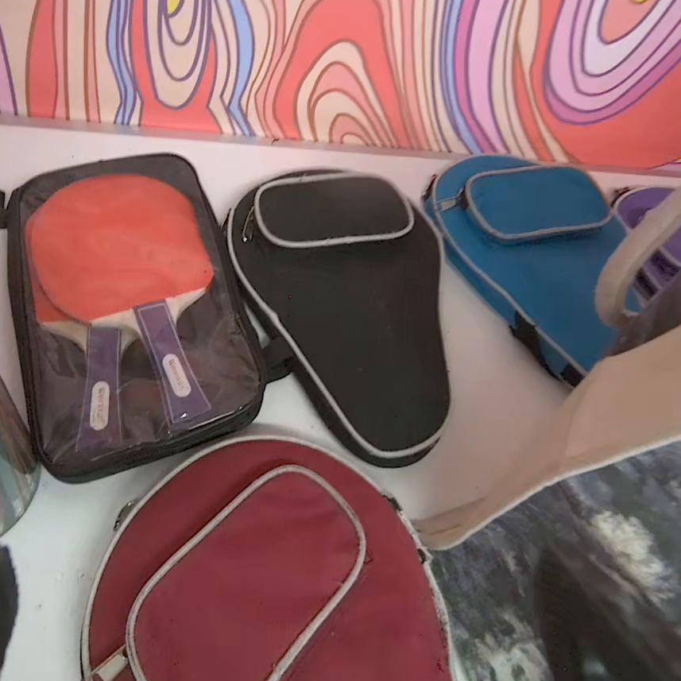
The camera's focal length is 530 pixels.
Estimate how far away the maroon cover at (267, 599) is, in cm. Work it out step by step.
Physical size ≈ 19.9 cm
Opposite edges: (91, 599), (435, 599)
Size in pixels = 435 − 91 = 344 px
Distance = focal length × physical size / size in pixels = 530 × 19.9 / 344 = 30.7 cm
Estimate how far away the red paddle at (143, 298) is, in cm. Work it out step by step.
Physical size ≈ 11.4 cm
Opposite edges: (76, 320), (212, 276)
Size in pixels = √((212 − 76)² + (320 − 276)²) = 143 px
Distance = focal length × physical size / size in pixels = 530 × 11.4 / 143 = 42.3 cm
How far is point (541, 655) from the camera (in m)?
0.298
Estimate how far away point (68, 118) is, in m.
0.611
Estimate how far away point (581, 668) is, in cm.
8.2
